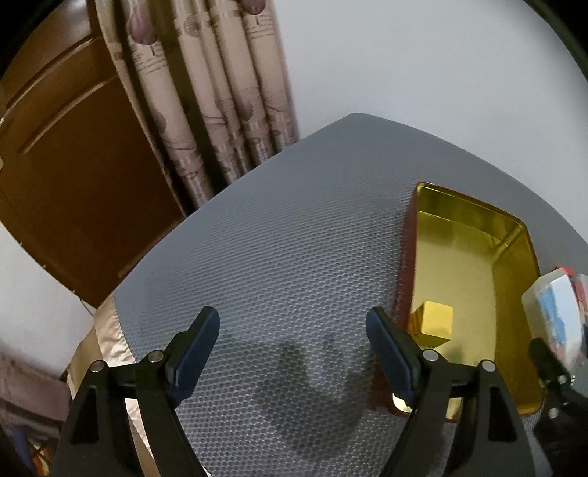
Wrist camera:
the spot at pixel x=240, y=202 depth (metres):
0.27
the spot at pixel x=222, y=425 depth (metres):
0.13
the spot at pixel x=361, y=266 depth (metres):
0.21
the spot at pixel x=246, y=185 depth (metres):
0.29
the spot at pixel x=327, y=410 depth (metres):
0.14
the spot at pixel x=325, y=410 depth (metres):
0.14
